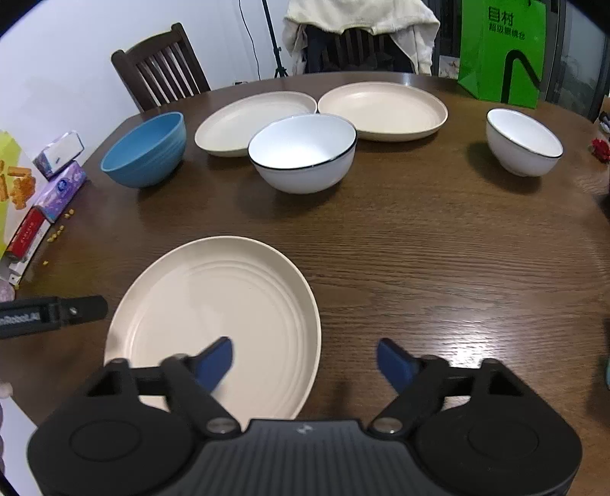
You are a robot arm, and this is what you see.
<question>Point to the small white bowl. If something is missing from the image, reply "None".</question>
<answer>column 524, row 140</answer>
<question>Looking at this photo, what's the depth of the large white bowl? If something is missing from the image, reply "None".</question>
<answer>31.1 centimeters</answer>
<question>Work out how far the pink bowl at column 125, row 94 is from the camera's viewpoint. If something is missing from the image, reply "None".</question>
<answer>None</answer>
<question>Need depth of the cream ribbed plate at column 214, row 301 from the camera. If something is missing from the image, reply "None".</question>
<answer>23.8 centimeters</answer>
